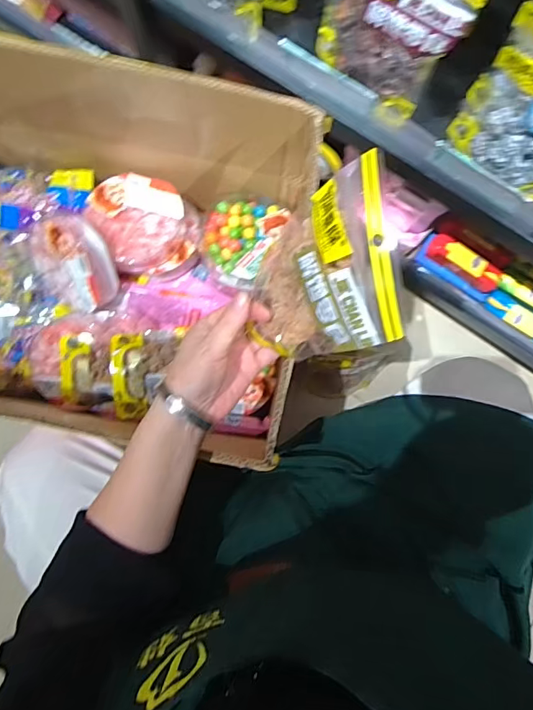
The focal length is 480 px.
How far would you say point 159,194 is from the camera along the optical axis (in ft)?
2.276

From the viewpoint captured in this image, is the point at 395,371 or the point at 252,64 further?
the point at 395,371

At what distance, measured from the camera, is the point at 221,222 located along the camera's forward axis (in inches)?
27.21

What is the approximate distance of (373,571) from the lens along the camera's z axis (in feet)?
1.519

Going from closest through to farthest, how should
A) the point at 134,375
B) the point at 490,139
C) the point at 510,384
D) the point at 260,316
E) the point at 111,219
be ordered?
the point at 260,316
the point at 490,139
the point at 510,384
the point at 134,375
the point at 111,219

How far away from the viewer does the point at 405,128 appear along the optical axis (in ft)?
1.437

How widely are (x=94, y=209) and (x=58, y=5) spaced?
32.7 cm

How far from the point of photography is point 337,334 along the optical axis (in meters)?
0.300

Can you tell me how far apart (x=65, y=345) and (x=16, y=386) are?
6.88 inches

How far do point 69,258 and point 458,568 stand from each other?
59.0 cm

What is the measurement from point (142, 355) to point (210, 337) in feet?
0.940

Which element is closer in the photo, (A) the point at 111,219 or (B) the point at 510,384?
(B) the point at 510,384

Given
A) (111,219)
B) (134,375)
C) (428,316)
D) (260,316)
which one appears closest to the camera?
(260,316)

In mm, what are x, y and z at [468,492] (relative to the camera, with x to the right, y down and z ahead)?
(193, 130, 460)

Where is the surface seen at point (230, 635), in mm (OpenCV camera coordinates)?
(-21, 169, 306)

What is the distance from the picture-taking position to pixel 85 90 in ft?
1.653

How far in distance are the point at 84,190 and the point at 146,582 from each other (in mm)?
588

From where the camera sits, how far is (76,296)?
729 millimetres

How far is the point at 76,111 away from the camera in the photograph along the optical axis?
551 millimetres

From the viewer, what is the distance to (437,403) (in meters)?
0.498

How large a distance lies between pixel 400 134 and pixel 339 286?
24.3cm

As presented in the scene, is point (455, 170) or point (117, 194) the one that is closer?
point (455, 170)

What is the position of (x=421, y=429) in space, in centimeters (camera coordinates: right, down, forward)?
(16.0, 7.6, 49.5)
